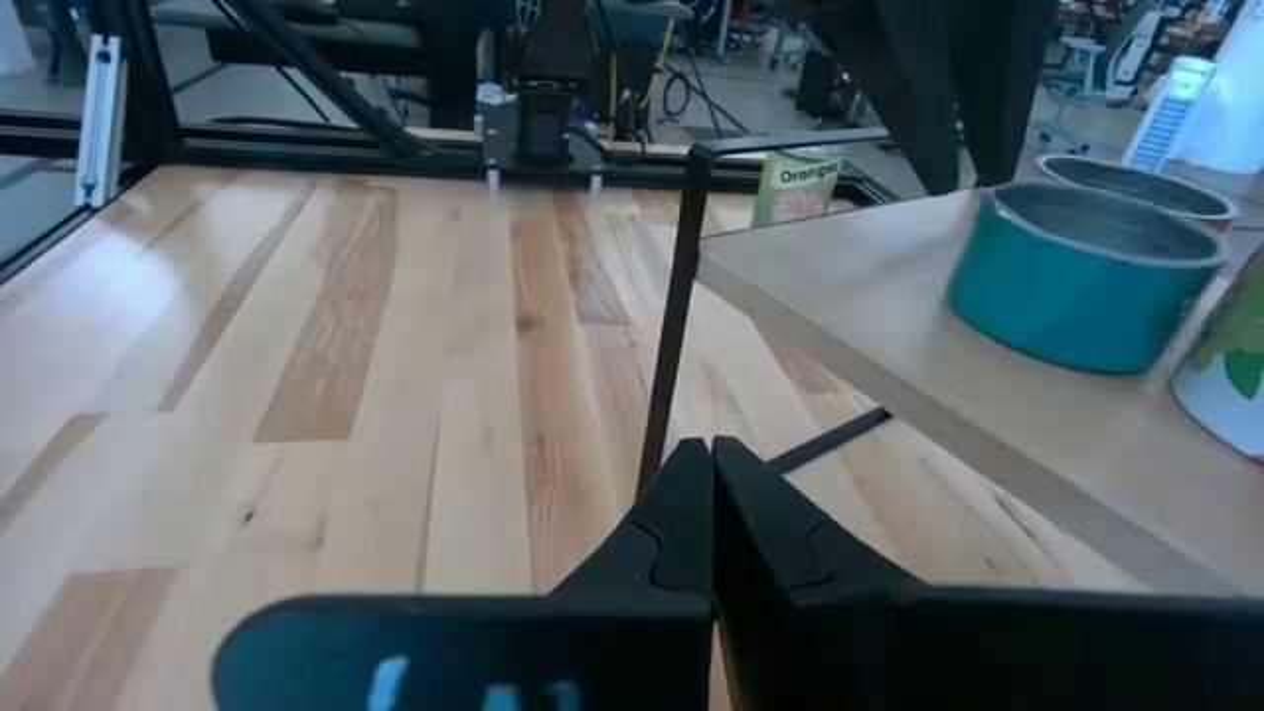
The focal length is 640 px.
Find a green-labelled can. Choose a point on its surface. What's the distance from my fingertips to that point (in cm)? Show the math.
Where the fingertips would meet: at (703, 470), depth ≈ 10.9 cm
Green-labelled can: at (800, 170), depth ≈ 55.2 cm
Ahead = object depth − fingertip depth = 55.2 − 10.9 = 44.3 cm
Right of the fingertips ≈ 12.7 cm
Down from the fingertips ≈ -18.2 cm
Straight-line distance = √(ahead² + right² + down²) = √(44.3² + 12.7² + (-18.2)²) = 49.5 cm
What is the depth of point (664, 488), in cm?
8.3
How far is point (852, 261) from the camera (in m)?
0.226
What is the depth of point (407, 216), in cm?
57.2
